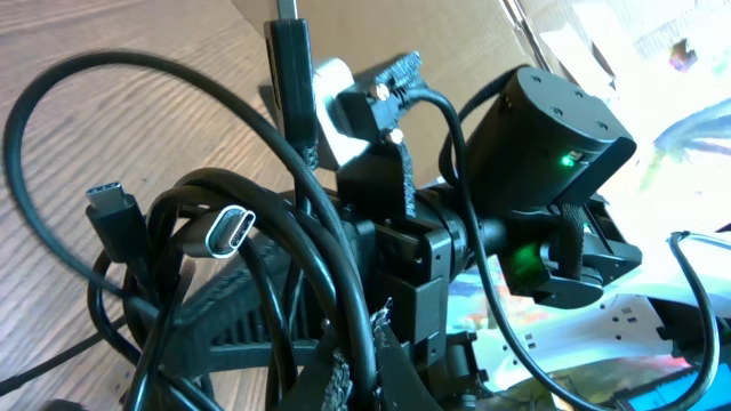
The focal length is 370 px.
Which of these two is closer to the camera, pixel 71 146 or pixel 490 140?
pixel 490 140

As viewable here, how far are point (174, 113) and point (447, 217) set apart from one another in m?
0.425

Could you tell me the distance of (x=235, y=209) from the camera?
90 mm

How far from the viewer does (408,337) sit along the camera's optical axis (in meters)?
0.154

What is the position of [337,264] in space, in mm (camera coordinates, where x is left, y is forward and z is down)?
(6, 81, 13)

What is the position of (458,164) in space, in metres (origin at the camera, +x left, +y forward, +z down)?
(-0.049, 0.198, -0.022)

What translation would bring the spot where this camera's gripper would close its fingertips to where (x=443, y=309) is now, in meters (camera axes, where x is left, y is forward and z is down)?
(-0.034, 0.063, 0.011)

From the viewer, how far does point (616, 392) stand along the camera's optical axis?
1.235 metres

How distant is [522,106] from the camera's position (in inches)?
6.61

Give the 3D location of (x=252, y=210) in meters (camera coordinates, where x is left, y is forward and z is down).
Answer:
(0.027, 0.088, 0.001)

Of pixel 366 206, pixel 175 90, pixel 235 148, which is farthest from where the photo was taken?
pixel 235 148

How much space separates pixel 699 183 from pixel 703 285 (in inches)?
33.34

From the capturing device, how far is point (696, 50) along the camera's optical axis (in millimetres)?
732

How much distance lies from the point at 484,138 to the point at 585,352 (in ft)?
1.098

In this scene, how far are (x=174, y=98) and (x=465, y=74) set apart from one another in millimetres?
571

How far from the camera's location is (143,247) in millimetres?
111

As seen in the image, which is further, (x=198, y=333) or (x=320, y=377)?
(x=198, y=333)

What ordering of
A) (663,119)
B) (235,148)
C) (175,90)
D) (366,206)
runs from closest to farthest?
1. (366,206)
2. (175,90)
3. (235,148)
4. (663,119)

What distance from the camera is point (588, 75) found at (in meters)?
0.774

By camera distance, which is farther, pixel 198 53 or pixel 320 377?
pixel 198 53

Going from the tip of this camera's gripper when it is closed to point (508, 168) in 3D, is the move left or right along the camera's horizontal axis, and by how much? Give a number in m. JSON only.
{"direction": "right", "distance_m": 0.071}

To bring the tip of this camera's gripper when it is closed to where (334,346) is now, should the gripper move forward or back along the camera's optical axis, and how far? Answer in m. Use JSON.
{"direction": "back", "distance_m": 0.020}

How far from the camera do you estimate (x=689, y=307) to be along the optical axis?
0.356 m

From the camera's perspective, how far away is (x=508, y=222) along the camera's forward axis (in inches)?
8.52

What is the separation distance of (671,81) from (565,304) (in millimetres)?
807

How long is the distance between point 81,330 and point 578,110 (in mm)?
375

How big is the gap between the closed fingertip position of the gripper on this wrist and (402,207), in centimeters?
7.6
